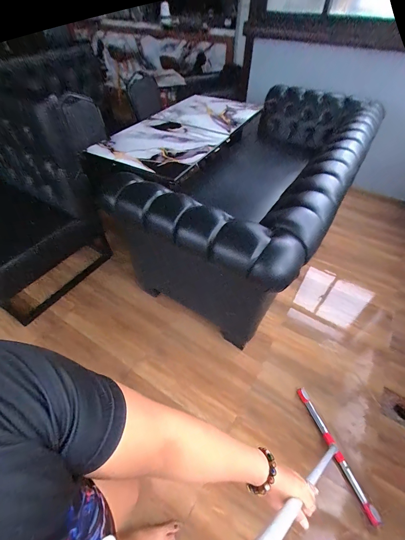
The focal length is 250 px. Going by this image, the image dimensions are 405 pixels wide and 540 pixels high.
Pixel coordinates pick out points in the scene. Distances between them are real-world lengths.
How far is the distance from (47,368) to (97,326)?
159.4cm

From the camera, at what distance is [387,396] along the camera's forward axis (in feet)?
4.56

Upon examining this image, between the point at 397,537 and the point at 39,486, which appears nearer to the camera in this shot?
the point at 39,486

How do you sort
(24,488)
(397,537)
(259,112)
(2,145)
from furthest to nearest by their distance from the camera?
(259,112) → (2,145) → (397,537) → (24,488)

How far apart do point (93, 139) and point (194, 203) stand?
3.775ft

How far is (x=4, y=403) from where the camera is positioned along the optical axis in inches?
6.72

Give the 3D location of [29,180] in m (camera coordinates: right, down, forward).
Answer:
(-0.880, -0.457, 1.276)

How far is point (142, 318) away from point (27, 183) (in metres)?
0.99

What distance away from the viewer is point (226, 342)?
148.1 cm

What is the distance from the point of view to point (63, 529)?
0.19m

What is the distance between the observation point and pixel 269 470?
17.44 inches

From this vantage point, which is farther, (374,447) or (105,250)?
(105,250)

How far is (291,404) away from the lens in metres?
1.29

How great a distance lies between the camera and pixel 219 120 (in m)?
2.14

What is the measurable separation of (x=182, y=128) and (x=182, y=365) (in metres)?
1.65

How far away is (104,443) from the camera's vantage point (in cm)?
25.1

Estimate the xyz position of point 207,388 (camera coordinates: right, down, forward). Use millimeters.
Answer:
(26, 623, 1317)

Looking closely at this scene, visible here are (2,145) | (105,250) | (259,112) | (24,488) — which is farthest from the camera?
(259,112)

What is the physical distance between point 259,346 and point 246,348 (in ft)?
0.26

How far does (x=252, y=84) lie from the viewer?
7.554 feet

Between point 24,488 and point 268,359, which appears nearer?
point 24,488

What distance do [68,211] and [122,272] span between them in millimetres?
486

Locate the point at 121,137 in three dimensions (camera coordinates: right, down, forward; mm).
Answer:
(-553, -903, 1704)
